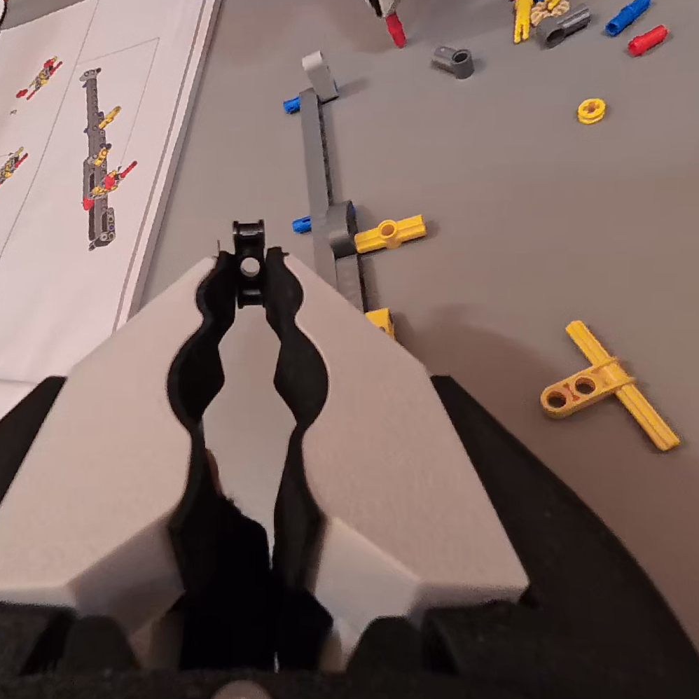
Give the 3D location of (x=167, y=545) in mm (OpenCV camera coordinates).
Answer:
(-23, 24, 67)

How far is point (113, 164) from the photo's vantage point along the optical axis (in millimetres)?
268

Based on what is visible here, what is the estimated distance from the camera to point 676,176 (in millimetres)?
186

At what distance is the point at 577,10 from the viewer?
20.8cm

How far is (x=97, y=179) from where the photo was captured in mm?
268

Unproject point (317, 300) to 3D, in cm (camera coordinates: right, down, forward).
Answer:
(-0.8, -1.0, 11.6)

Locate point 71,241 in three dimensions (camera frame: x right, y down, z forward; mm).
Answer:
(-138, -53, 255)

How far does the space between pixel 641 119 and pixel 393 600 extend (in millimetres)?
185

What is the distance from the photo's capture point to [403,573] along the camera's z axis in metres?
0.069

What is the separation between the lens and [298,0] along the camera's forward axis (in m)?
0.272

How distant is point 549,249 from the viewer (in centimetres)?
18.9

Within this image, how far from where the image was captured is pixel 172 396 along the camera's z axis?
8.8 cm

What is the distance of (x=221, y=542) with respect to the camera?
18.3 cm
